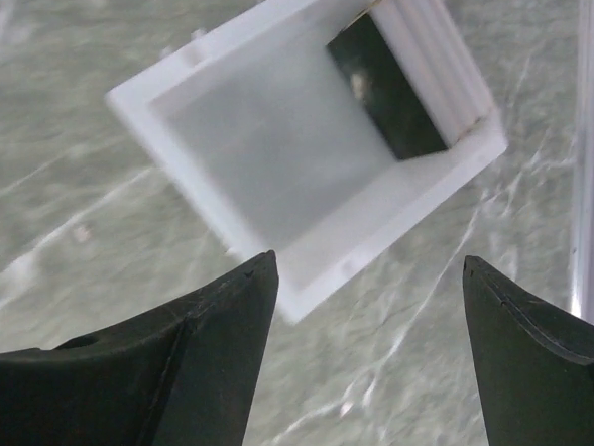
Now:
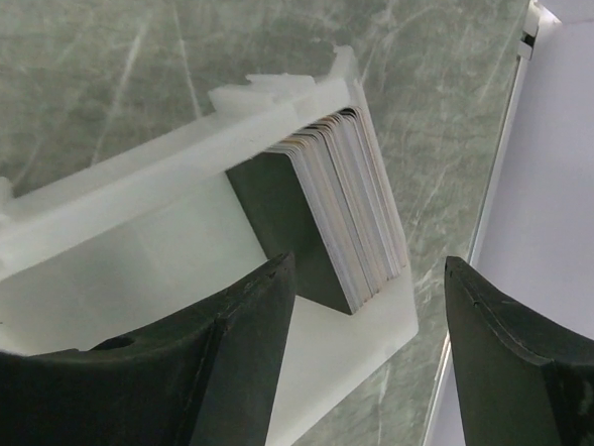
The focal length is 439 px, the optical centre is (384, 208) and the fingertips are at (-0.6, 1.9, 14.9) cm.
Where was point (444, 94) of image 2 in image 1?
out of view
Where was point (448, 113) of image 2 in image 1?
[521, 1]
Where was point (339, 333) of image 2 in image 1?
[434, 164]
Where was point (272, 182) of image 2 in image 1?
[365, 48]
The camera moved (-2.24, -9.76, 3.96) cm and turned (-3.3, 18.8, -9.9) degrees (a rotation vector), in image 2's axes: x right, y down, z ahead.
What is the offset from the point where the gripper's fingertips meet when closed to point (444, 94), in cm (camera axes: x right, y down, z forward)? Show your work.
Same point in image 1: out of view, so can't triangulate
Depth ≈ 28.4 cm
Right of the camera = (x - centre x) × depth / focal length = (444 - 384) × 28.4 / 439 = 3.9 cm
Down from the camera = (y - centre y) × depth / focal length = (94 - 208) × 28.4 / 439 = -7.4 cm
From the fingertips = (right, down, depth) - fingertips = (3.9, -7.4, 28.4) - (-0.6, 1.9, 14.9) = (4.5, -9.3, 13.5) cm
If I closed now, would that point be between the fingertips? no
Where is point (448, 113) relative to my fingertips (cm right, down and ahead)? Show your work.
Same point in image 1: (521, 1)
Lens distortion: small
Without the rotation = (521, 1) rotated by (3.3, -18.8, 9.9) degrees = (409, -4)
Disparity in y = -4 - 113 = -117 px
Pixels from centre = -4 - 208 = -212 px
Depth = (focal length × move down - pixels from centre × move ahead) / disparity = (439 × (-9.76) - (-212) × 3.96) / (-117) = (-4284.64 - (-839.52)) / (-117) = -3445.12 / (-117) = 29.4 cm
Right of the camera = (x - centre x) × depth / focal length = (448 - 384) × 29.4 / 439 = 4.3 cm
Down from the camera = (y - centre y) × depth / focal length = (113 - 208) × 29.4 / 439 = -6.4 cm
From the fingertips = (right, down, depth) - fingertips = (4.3, -6.4, 29.4) - (-0.6, 1.9, 14.9) = (4.9, -8.3, 14.5) cm
If I closed now, would that point be between the fingertips? no
